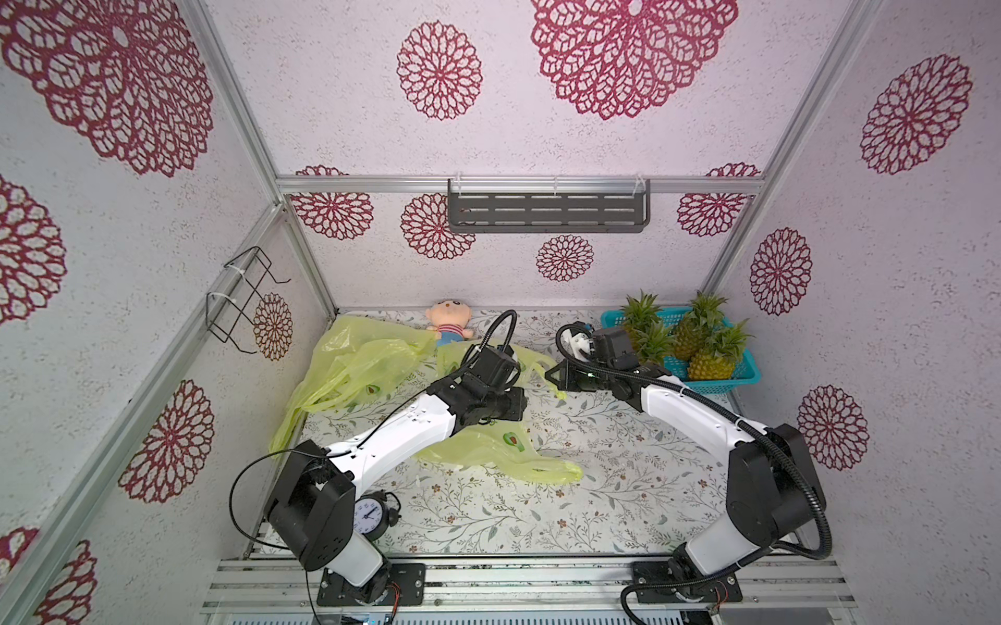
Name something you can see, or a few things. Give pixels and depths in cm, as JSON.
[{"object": "pineapple", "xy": [717, 360], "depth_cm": 95.2}]
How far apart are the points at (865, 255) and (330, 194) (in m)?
1.153
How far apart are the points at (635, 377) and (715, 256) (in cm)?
71.4
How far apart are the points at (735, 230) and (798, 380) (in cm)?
43.0
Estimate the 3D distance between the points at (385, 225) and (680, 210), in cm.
79.0
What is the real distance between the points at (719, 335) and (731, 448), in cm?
52.9
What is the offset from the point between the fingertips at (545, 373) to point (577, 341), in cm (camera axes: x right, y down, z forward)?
6.3, -7.1, -5.9
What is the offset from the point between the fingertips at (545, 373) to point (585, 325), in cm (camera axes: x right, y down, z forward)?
7.8, -10.5, -6.3
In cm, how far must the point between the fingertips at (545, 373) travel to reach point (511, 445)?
17.6
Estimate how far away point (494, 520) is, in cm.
83.6
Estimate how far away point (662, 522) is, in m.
0.834
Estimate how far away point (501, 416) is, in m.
0.739
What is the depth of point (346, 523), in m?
0.456
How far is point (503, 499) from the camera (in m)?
0.867
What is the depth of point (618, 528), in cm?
82.6
